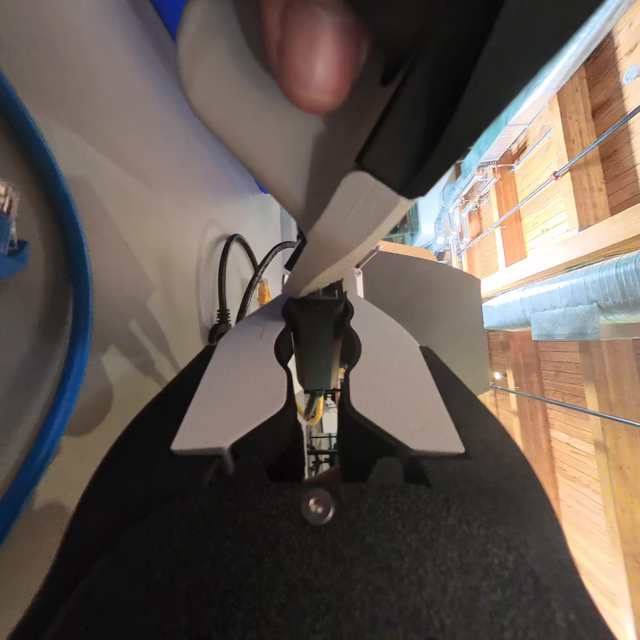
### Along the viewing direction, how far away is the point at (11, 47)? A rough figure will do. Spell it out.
Nine centimetres.

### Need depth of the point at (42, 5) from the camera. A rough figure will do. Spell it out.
Ten centimetres.

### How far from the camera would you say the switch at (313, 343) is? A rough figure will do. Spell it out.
Eleven centimetres.

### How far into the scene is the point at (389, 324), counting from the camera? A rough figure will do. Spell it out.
Eleven centimetres.

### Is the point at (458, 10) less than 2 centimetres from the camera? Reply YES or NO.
NO.

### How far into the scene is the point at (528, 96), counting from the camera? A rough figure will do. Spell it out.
Two hundred eighty centimetres.

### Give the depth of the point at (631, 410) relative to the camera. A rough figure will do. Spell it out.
Two hundred forty-six centimetres.

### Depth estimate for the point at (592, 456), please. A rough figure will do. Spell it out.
Three hundred one centimetres.

